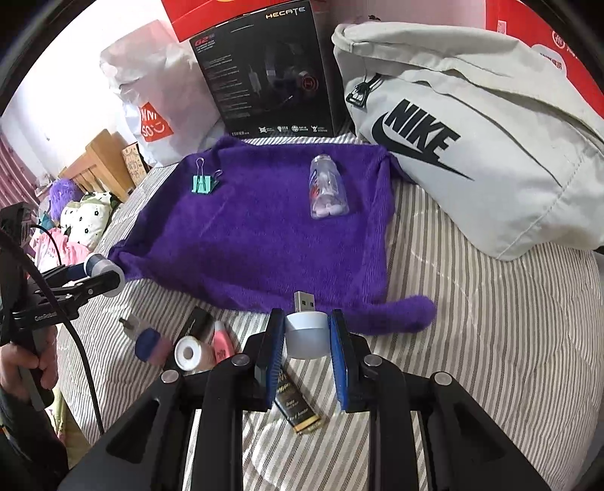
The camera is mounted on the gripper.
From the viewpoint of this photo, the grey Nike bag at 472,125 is 13.5cm away.
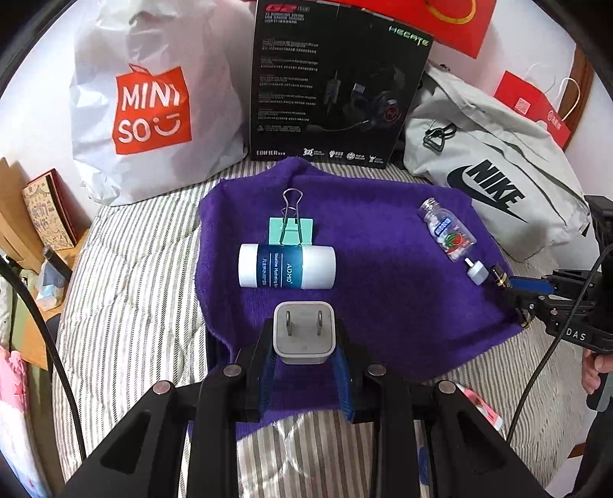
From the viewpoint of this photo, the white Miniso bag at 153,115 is 14.7cm away.
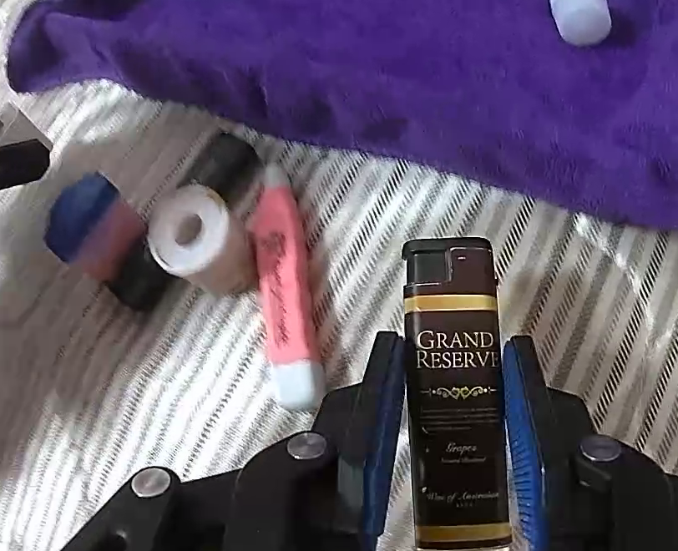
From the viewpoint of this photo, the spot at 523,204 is 16.6cm away.
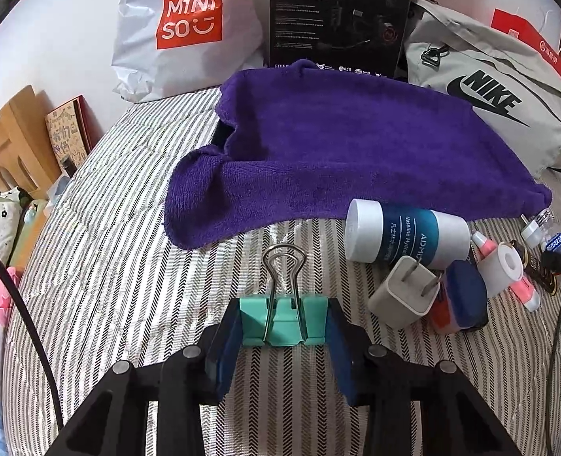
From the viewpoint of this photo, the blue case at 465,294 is 9.0cm away.
